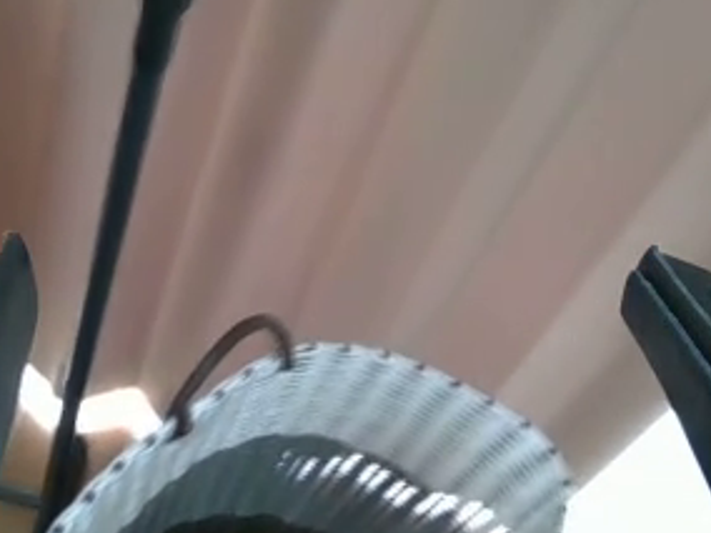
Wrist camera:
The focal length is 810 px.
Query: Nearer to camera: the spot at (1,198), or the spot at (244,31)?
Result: spot at (244,31)
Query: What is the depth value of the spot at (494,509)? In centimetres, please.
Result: 82.3
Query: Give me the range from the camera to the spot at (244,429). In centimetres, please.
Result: 77.1
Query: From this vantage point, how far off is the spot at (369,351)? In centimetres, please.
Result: 77.0
